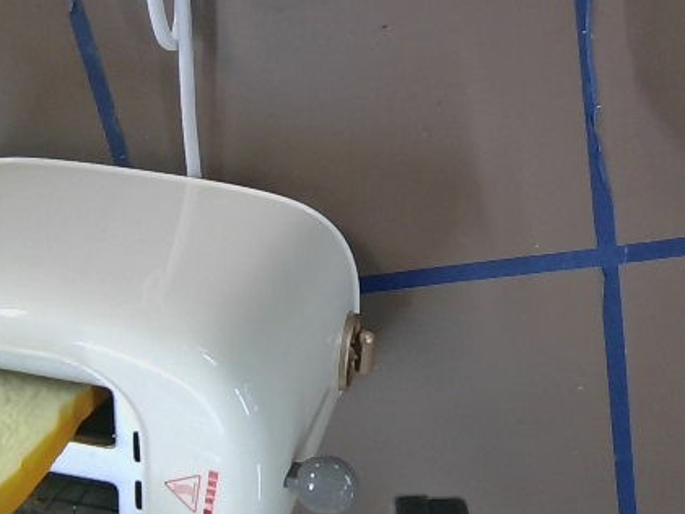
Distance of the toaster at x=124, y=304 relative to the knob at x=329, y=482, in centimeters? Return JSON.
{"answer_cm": 9.9}

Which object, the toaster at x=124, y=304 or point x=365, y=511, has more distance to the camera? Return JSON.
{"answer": "point x=365, y=511"}

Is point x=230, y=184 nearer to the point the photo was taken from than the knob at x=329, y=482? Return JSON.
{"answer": false}

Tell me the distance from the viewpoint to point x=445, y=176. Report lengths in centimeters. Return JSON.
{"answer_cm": 37.6}

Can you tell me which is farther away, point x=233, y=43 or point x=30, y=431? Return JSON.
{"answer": "point x=233, y=43"}

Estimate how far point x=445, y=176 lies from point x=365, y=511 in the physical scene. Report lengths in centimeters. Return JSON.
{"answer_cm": 21.8}

